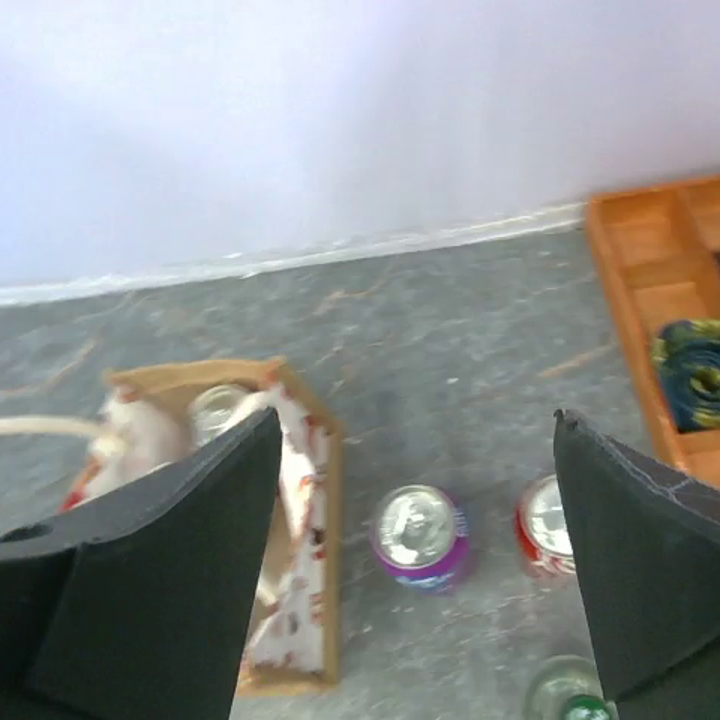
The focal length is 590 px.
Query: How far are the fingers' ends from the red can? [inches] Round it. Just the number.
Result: 10
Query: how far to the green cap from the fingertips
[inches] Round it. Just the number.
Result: 15
